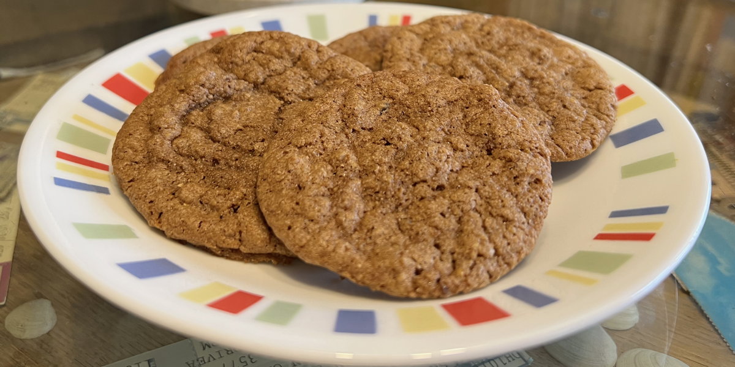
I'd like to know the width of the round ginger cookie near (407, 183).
8.3 cm.
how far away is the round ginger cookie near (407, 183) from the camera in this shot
21.6 cm.
